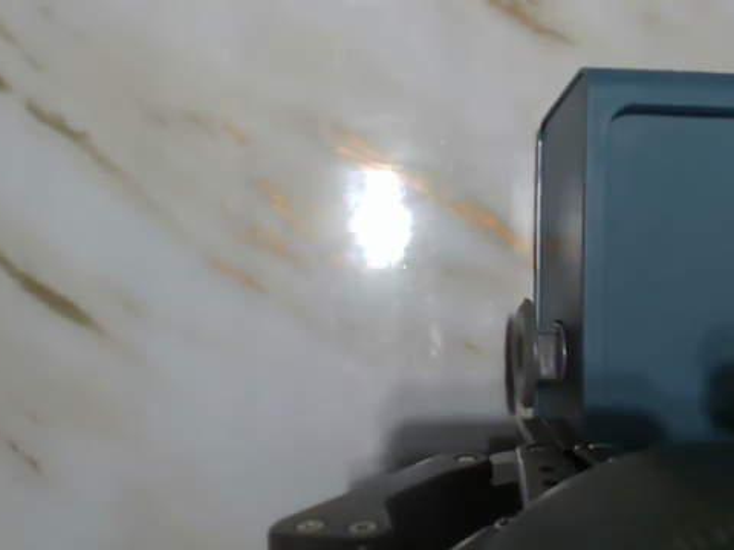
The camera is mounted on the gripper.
Question: What's the distance from my viewpoint to the spot at (x=97, y=61)?
Answer: 0.319m

Question: Looking at this photo, is the spot at (x=662, y=414) or the spot at (x=395, y=77) farther from where the picture was taken?
Answer: The spot at (x=395, y=77)

Question: Estimate, in the real 3D scene, the distance from the spot at (x=97, y=61) to the spot at (x=662, y=414).
Answer: 0.276m

Question: Give me the depth of the spot at (x=289, y=271).
Answer: 0.310m

Question: How far off is the spot at (x=647, y=420) from whoever took this picture?
Answer: 0.227m

